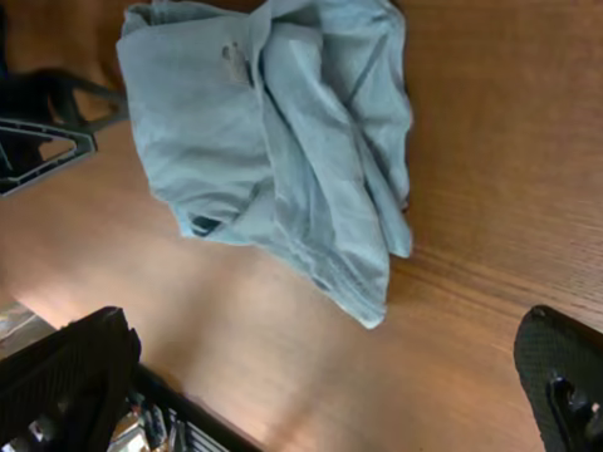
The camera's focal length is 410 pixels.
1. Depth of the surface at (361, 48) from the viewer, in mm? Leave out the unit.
230
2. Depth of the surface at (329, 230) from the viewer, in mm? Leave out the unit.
239
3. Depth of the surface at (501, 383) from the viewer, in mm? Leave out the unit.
264
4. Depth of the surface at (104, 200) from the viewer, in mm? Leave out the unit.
516
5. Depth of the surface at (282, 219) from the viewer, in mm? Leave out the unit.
238
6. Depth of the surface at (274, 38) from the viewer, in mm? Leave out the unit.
219
